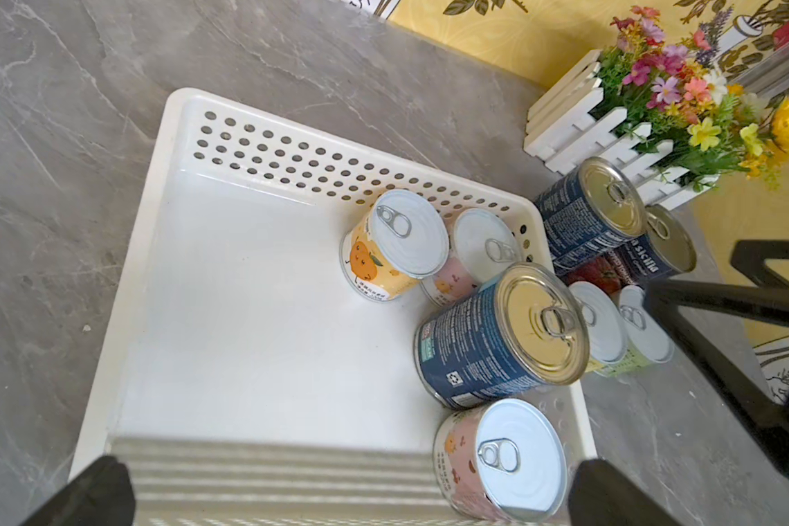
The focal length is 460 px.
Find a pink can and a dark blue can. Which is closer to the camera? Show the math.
Pink can: pixel (499, 457), depth ≈ 32.8 cm
Dark blue can: pixel (591, 209), depth ≈ 43.9 cm
Comparison: 32.8 < 43.9
Closer to the camera: pink can
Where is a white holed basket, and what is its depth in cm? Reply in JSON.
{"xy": [268, 416], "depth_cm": 33.4}
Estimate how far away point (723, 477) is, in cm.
51.4
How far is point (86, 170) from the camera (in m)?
0.357
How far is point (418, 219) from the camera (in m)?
0.400
